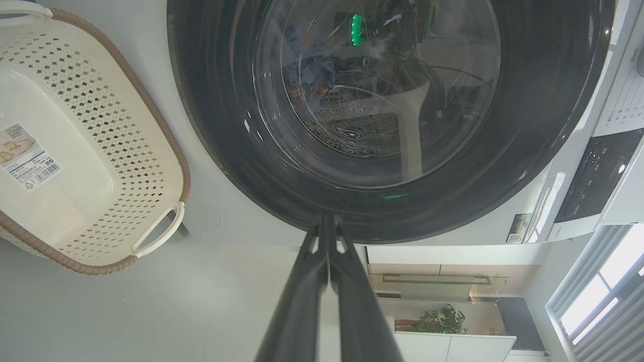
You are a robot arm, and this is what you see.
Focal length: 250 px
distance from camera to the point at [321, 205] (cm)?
Seen from the camera, the point at [321, 205] lies at a depth of 41.3cm.
